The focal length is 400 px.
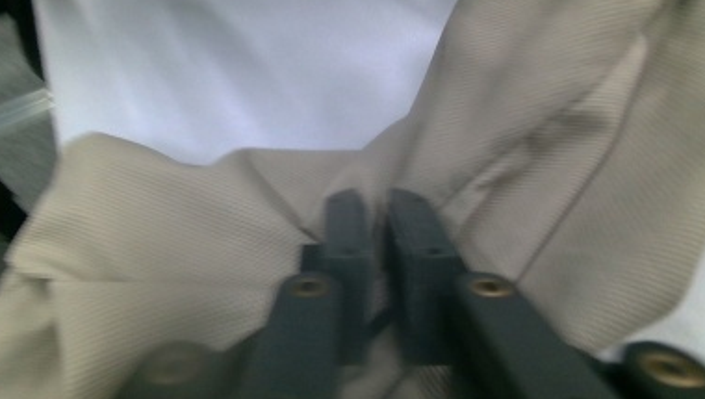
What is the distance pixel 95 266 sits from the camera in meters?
0.095

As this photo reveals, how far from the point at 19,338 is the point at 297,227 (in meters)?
0.067

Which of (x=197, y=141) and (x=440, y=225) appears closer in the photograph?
(x=440, y=225)

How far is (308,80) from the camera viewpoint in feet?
0.485

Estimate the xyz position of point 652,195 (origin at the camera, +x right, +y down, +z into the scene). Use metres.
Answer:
(0.071, -0.001, 0.097)

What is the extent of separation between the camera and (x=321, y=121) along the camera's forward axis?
13.8 centimetres

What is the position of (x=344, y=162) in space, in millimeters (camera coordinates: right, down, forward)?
(-2, -10, 111)

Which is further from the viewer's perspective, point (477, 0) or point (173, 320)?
point (477, 0)

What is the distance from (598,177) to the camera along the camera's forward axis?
106 millimetres

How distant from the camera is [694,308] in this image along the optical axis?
0.301 ft

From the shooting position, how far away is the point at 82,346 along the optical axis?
8.2 centimetres

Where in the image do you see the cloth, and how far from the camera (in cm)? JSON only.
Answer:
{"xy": [175, 245], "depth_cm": 9.7}

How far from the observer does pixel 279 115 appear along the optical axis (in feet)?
0.460

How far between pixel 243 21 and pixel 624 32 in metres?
0.135

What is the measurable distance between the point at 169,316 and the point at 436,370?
5.9cm

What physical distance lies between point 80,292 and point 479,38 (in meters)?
0.128

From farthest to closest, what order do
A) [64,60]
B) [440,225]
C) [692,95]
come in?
1. [64,60]
2. [692,95]
3. [440,225]

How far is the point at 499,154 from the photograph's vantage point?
0.110 metres
